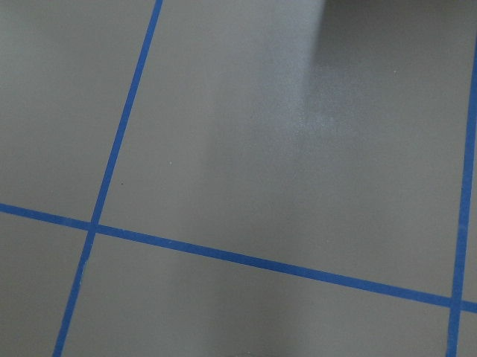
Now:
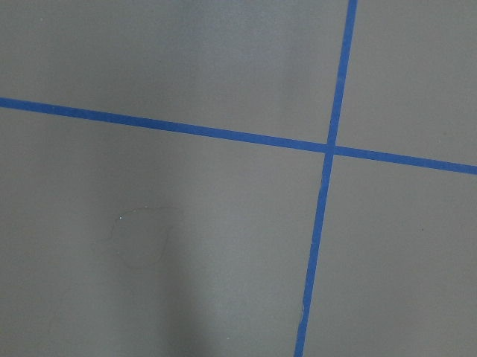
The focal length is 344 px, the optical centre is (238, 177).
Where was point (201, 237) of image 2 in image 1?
out of view
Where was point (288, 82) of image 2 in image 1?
[403, 228]
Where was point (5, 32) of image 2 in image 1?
[140, 173]
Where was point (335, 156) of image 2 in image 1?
[462, 312]
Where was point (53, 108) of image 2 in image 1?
[171, 242]
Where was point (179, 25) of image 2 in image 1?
[293, 170]
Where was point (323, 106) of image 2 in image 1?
[444, 255]
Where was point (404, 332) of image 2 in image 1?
out of view
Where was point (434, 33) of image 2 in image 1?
out of view
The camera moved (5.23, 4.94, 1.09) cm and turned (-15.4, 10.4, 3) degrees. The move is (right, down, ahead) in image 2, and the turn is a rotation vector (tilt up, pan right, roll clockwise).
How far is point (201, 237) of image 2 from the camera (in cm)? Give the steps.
Match in image 1: out of view, so can't triangulate
Depth by eye ~ 38.8 cm
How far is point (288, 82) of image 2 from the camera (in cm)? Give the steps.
Match in image 1: (403, 228)
Lens distortion: small
With the camera's turn undone = (403, 228) rotated by (15.4, -10.4, -3) degrees = (331, 128)
Shift in y = 128 - 82 = 46 px
Pixels from centre = 128 - 177 = -49 px
Depth = (focal length * move down - pixels from centre * move ahead) / shift = (344 * 4.94 - (-49) * 1.09) / 46 = (1699.36 - (-53.41)) / 46 = 1752.77 / 46 = 38.1 cm
